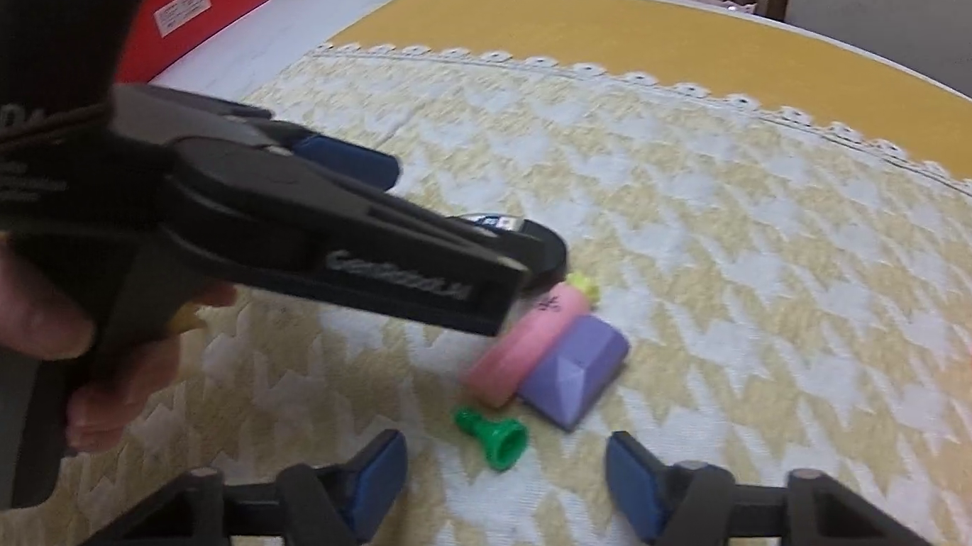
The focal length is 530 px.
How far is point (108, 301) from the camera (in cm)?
10.3
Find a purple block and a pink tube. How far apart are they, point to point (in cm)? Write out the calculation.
Purple block: pixel (575, 371), depth ≈ 17.3 cm
Pink tube: pixel (525, 349), depth ≈ 18.0 cm
Offset across the image ≈ 1.8 cm
Depth offset = 18.0 − 17.3 = 0.7 cm
Straight-line distance = √(offset across the image² + depth offset²) = √(1.8² + 0.7²) = 1.9 cm
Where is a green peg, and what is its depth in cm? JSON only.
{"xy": [494, 438], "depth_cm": 16.2}
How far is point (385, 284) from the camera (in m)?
0.112
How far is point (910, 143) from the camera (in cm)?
26.5
